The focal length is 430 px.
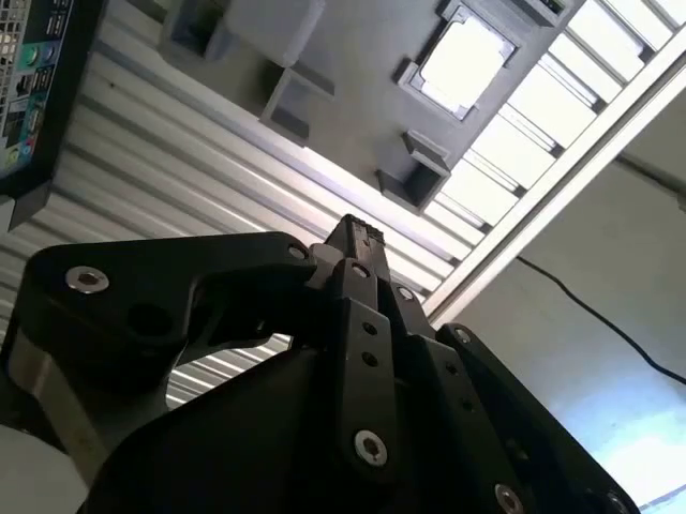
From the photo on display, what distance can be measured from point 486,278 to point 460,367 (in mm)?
304

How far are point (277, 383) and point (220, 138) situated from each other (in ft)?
0.898

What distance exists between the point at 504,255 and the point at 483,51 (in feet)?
0.564

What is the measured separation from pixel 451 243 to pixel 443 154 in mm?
85

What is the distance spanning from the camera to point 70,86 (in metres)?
0.274

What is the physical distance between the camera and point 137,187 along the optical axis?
333mm

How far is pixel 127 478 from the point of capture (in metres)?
0.052

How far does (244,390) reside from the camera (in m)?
0.072

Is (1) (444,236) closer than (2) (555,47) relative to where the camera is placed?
No

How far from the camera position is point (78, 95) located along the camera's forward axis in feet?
0.937

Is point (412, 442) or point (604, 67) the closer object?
point (412, 442)

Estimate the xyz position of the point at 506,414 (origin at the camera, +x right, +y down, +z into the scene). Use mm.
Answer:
(38, 37, 98)

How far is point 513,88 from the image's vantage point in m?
0.291

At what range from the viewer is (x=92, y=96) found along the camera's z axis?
0.297 metres

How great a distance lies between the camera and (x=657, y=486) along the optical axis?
2077 mm

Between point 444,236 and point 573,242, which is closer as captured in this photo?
point 444,236

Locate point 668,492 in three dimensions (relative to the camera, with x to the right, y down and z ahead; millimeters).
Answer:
(1626, 1179, 2099)

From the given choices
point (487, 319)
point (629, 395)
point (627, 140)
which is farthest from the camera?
point (629, 395)

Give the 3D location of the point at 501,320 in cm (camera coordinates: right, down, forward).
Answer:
(56.0, 22.9, 149.1)

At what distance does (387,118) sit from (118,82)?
0.622 ft

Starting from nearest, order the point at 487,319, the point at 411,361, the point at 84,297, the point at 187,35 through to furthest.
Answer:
the point at 84,297 → the point at 411,361 → the point at 187,35 → the point at 487,319

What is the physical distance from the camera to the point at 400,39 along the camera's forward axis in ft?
0.901

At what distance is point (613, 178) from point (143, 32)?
1290 millimetres
